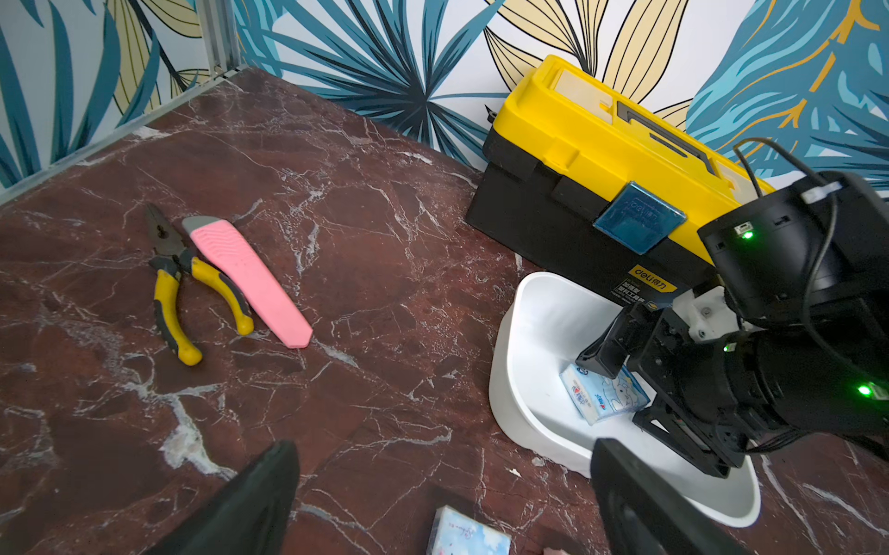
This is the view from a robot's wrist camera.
> At what distance from the camera does the pliers @ (168, 288) appear? Use a full sentence.
The distance from the camera to the pliers @ (168, 288) is 9.7 inches.
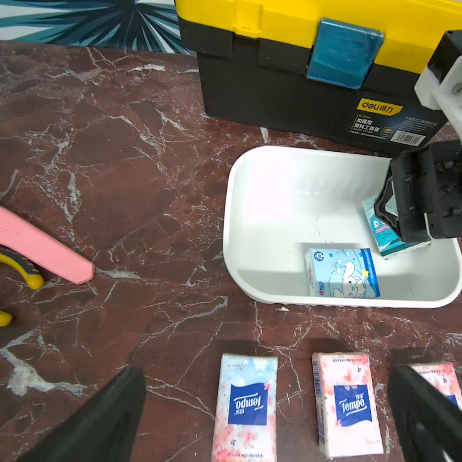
> At what distance from the camera does the white storage box @ (268, 200) appear? Use a full sentence.
The distance from the camera to the white storage box @ (268, 200) is 13.3 inches.
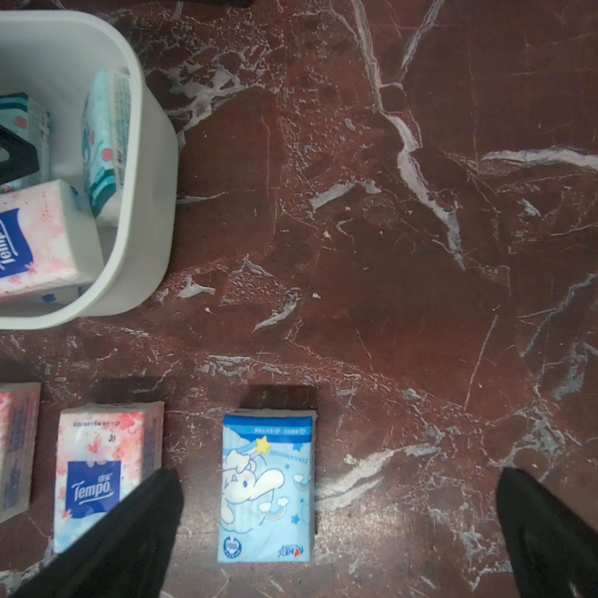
> At what distance from the camera does the pink packet @ (7, 243) appear? Use a full sentence.
The distance from the camera to the pink packet @ (7, 243) is 7.1 inches.
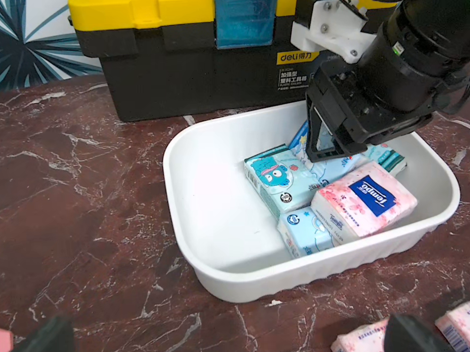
> At what distance from the camera does the storage box @ (207, 205) appear? Use a full sentence.
The distance from the camera to the storage box @ (207, 205) is 13.5 inches.
